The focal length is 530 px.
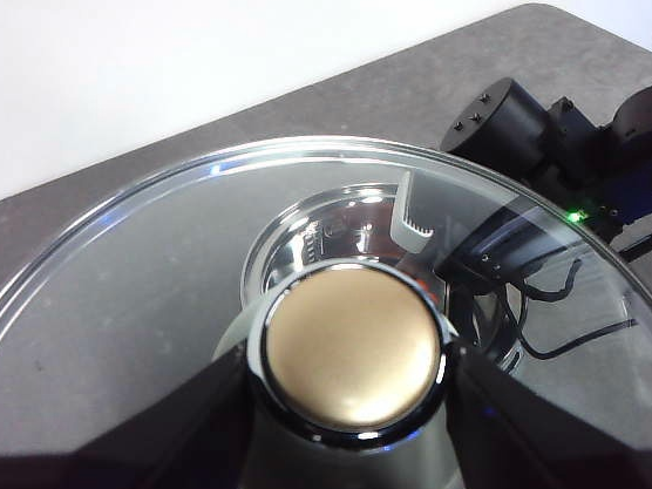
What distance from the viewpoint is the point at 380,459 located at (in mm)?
108

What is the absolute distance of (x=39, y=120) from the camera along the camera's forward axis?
0.701 m

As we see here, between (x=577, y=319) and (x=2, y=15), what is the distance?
2.222 ft

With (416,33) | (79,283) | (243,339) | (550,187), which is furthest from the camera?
(416,33)

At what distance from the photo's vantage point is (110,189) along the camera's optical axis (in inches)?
29.50

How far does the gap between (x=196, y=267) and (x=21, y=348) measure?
0.062 m

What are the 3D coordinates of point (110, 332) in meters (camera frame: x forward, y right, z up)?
(0.194, -0.076, -0.031)

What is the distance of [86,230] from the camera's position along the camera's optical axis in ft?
0.621

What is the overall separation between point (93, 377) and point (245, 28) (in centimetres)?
70.0

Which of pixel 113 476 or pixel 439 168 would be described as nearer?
pixel 113 476

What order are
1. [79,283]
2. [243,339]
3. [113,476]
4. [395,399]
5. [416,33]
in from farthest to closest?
1. [416,33]
2. [79,283]
3. [243,339]
4. [395,399]
5. [113,476]

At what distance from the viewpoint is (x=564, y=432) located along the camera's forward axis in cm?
8.3

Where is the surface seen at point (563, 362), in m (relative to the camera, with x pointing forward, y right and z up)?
(0.202, 0.091, -0.046)

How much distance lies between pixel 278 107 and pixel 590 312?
0.744 m

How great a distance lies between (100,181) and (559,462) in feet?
2.562

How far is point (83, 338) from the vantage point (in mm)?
192

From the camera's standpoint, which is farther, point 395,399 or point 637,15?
point 637,15

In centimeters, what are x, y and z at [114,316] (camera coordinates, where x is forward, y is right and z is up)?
(19.4, -7.5, -2.5)

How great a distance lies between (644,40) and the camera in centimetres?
147.3

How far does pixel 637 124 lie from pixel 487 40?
75.6 cm

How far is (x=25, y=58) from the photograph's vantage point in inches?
25.56

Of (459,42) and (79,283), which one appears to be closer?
(79,283)

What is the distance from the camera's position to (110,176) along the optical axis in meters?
0.767
